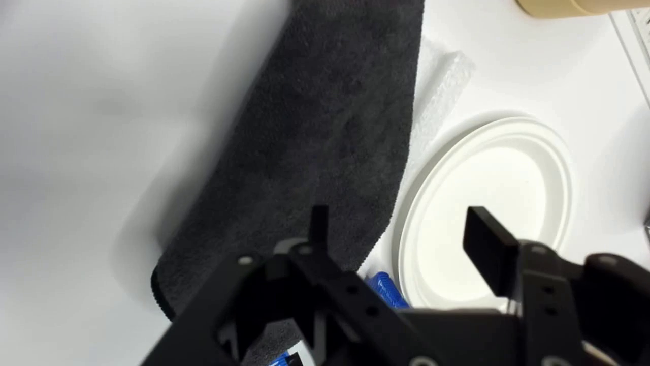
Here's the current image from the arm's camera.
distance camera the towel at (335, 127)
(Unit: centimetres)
26.3 cm
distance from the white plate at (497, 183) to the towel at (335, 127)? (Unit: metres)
0.196 m
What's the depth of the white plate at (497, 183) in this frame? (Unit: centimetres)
36.6 cm
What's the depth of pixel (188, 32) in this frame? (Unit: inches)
9.0 in
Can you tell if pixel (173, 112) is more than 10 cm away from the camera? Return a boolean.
true
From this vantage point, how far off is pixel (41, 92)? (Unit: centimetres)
20.7 cm
